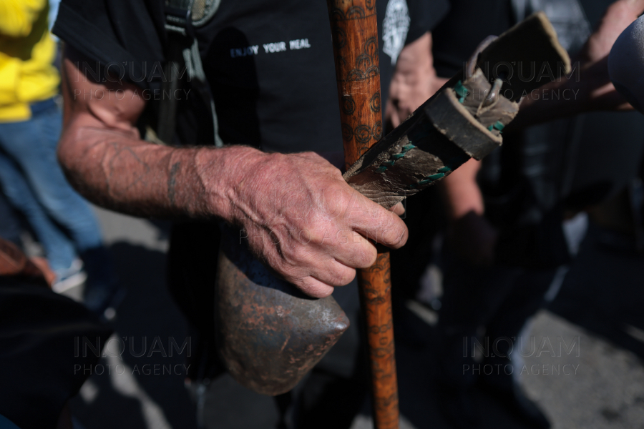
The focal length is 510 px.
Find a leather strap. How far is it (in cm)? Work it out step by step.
Position in the image: (460, 116)
Opposite edges: (366, 195), (554, 34)
Size in the image = √((554 − 366)² + (195 − 34)²) = 248 px
Actual size ≈ 22.0 cm
Depth = focal length × actual size / size in the image = 510 × 22.0 / 248 = 45.2 cm
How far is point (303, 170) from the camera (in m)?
0.553
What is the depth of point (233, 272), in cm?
63.0
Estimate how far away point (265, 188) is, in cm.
56.1
